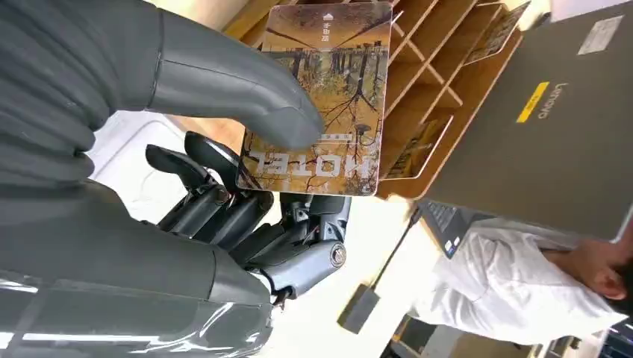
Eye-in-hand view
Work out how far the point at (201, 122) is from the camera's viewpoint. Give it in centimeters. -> It's 24.1 centimeters away.
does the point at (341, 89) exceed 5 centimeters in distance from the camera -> yes
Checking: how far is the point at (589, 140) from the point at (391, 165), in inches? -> I get 10.1 inches.
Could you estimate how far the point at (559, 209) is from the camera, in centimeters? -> Depth: 32.0 centimeters.
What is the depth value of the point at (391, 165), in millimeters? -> Somewhere near 248 millimeters.
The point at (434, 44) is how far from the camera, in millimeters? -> The camera is 260 millimeters from the point at (434, 44).
